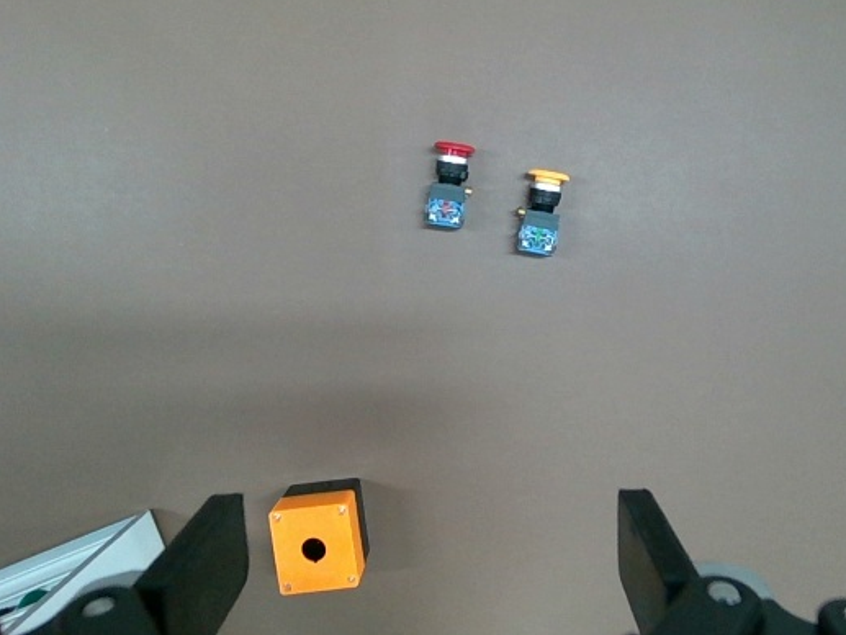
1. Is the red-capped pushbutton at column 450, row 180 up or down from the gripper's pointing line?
up
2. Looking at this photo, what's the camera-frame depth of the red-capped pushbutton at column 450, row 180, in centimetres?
58.3
